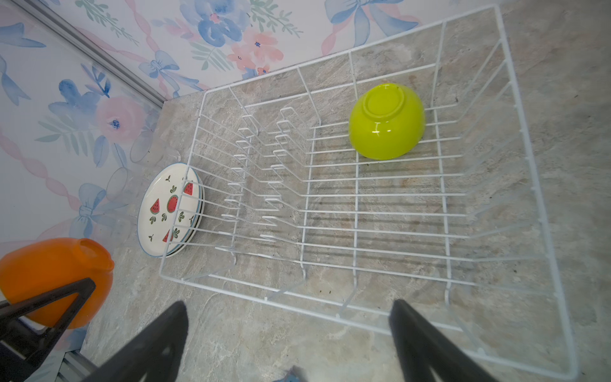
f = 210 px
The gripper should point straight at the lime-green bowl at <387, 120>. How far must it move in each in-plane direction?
13.6cm right, 3.8cm up.
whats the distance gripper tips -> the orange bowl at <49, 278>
29.9cm.
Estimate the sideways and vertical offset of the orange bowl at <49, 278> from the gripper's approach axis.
26.0cm left, 9.8cm down.
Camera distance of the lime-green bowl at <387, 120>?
28.8cm.
